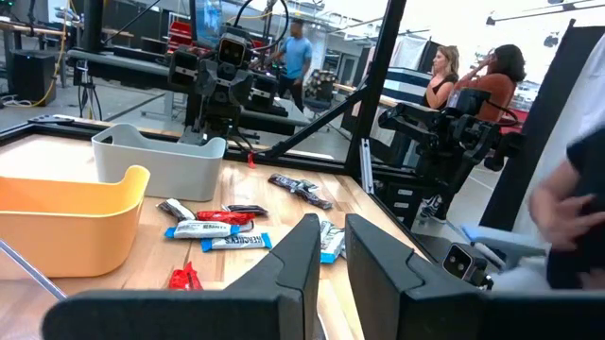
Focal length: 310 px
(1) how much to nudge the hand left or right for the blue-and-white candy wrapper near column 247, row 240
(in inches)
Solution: 3.4 in to the left
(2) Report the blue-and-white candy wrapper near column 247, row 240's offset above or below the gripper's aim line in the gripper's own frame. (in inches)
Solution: 6.5 in down
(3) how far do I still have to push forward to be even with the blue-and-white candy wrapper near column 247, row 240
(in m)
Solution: about 0.250 m
